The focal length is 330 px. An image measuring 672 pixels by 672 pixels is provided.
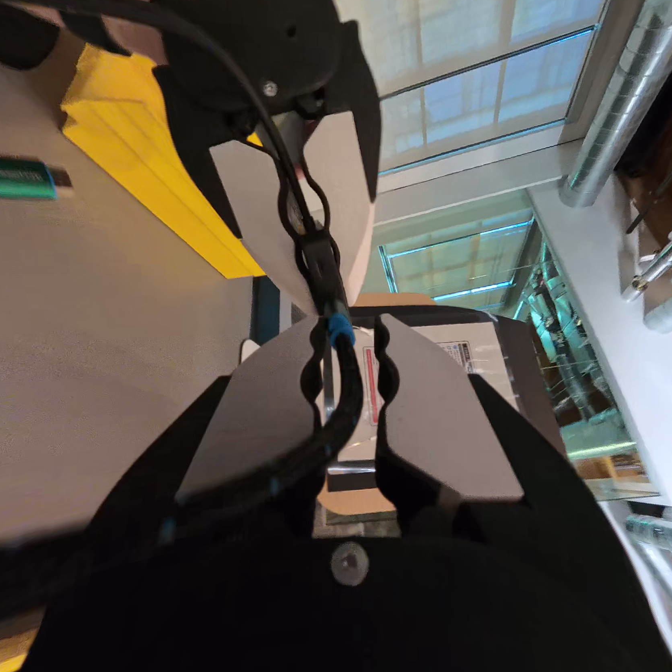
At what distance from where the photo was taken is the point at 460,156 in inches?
127.56

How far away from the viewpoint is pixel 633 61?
6.463 ft

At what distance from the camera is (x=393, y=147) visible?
10.559 ft

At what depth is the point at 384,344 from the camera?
10.9 cm

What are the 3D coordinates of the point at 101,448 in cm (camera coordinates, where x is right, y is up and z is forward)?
(-20.9, -10.1, 30.5)

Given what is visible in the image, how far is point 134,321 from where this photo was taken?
0.37 meters

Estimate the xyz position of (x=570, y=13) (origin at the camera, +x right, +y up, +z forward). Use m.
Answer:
(1.754, 2.393, 2.316)

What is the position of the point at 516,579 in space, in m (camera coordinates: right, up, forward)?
(0.027, -0.036, 0.047)

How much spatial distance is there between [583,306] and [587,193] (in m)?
1.08

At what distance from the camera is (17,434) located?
250mm

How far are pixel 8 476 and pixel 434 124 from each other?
3.67 meters

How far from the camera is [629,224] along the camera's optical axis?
9.108 feet

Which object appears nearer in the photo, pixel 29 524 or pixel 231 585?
pixel 231 585

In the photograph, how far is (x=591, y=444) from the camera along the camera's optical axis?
373.7 centimetres

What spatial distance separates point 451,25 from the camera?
7.742ft

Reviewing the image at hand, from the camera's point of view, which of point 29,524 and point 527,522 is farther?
point 29,524

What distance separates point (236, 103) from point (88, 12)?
0.06m

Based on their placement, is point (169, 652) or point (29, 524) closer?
point (169, 652)

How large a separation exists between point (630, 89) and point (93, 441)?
333.1 cm

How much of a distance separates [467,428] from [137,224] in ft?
1.45

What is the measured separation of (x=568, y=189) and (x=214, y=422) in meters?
3.88
